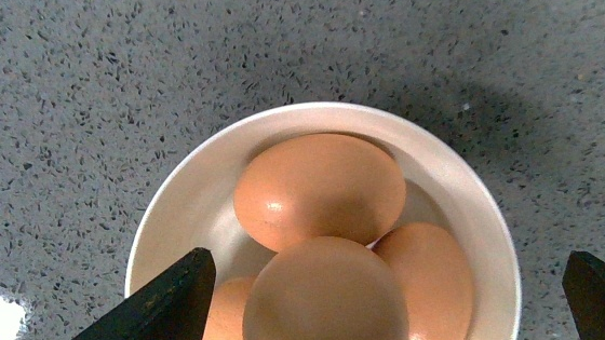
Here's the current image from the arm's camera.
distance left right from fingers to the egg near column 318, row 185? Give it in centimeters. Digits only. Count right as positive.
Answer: -1.7
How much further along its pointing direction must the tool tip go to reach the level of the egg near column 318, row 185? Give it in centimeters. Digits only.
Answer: 3.7
